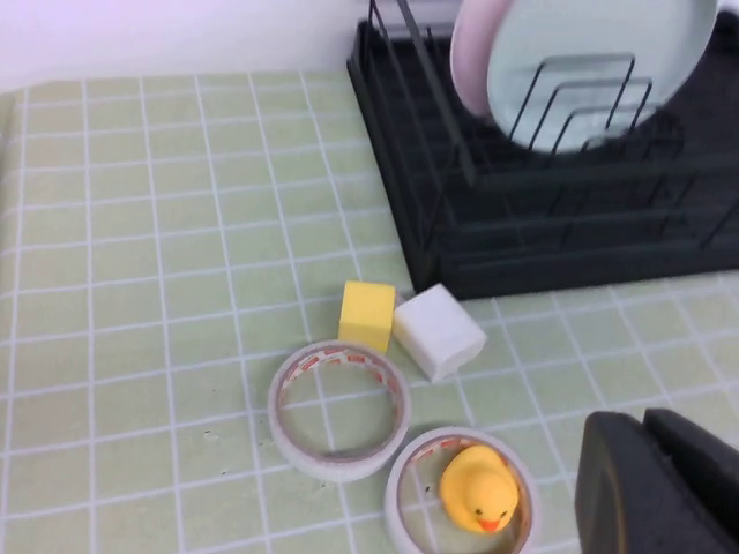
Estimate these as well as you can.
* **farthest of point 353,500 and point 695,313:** Point 695,313.
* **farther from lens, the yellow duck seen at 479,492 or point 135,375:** Point 135,375.
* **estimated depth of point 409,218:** 56 cm.
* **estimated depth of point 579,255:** 53 cm.
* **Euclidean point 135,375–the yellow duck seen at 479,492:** 24 cm.
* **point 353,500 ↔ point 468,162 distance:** 22 cm.
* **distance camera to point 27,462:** 43 cm.
